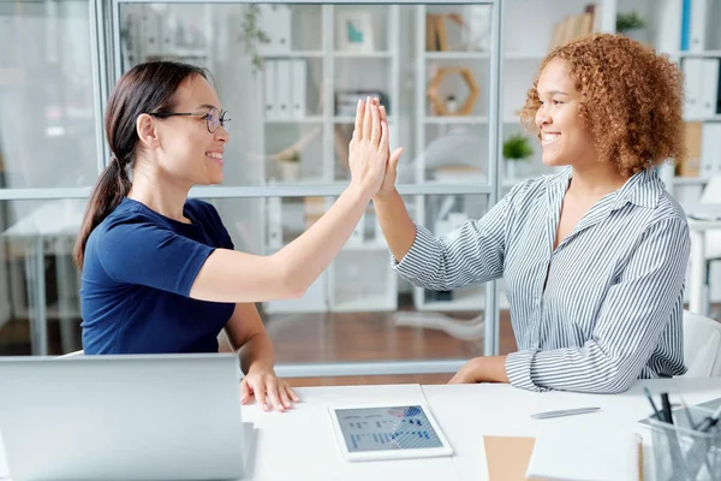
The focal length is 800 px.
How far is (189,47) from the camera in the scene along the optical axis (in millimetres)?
3090

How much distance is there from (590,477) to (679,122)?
40.9 inches

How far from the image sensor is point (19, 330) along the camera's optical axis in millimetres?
3172

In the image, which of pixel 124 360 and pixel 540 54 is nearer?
pixel 124 360

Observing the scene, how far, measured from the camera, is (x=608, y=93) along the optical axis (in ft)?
5.85

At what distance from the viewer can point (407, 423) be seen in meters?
1.41

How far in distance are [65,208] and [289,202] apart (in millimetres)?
862

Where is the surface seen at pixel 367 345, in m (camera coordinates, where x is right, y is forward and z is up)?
(0.03, 3.33, -0.43)

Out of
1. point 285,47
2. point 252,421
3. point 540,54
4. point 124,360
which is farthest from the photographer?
point 540,54

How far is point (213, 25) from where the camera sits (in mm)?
3080

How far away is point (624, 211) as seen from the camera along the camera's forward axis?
5.77 ft

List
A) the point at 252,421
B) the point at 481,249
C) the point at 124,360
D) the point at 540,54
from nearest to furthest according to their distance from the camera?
1. the point at 124,360
2. the point at 252,421
3. the point at 481,249
4. the point at 540,54

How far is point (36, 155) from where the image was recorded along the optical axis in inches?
122

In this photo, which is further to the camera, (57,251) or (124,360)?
(57,251)

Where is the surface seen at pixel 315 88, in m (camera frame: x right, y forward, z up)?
(-0.18, 3.16, 0.60)

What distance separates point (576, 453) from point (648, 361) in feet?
1.99

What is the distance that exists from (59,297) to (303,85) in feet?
4.24

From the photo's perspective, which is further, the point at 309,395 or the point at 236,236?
the point at 236,236

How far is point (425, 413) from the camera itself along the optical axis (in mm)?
1457

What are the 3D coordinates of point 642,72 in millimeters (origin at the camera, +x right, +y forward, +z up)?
(633, 1808, 377)

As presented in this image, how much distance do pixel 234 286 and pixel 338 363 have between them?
1832mm

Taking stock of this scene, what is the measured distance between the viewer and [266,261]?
1464 millimetres

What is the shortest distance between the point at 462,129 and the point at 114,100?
70.1 inches
